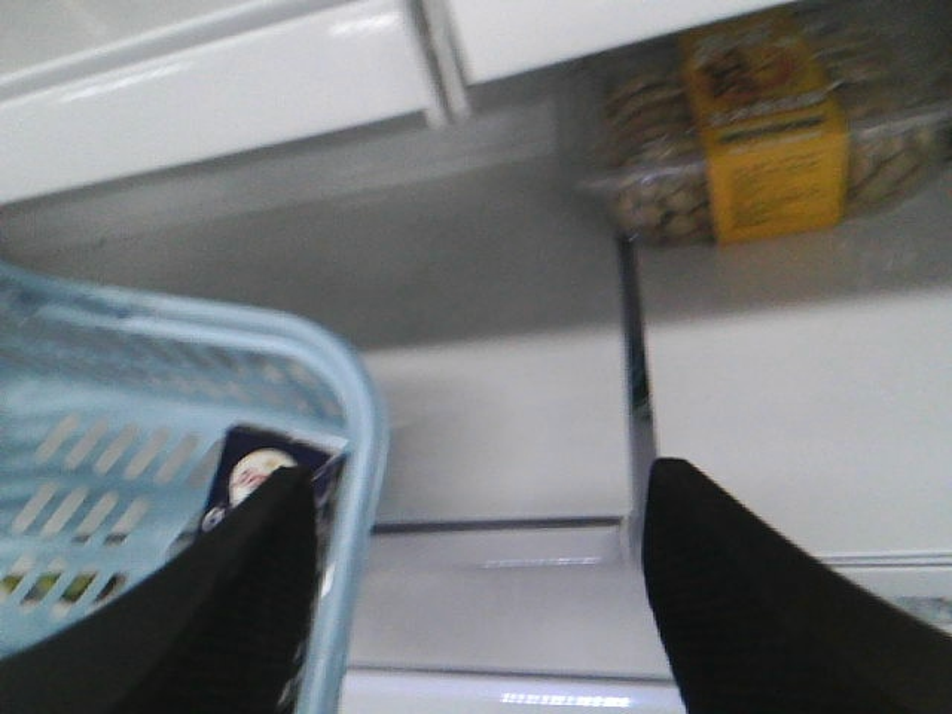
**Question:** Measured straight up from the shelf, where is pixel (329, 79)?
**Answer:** 282 mm

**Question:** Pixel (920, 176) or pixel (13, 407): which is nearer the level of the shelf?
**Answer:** pixel (920, 176)

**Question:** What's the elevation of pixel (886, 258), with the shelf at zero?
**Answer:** 0 mm

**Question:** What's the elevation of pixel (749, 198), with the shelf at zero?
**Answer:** 51 mm

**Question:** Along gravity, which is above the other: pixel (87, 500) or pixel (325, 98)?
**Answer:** pixel (325, 98)

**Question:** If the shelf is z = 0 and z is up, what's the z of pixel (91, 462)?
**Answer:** 94 mm

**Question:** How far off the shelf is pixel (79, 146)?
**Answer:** 283 mm

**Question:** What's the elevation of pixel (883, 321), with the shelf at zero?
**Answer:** 0 mm

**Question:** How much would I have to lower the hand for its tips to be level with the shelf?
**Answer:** 255 mm

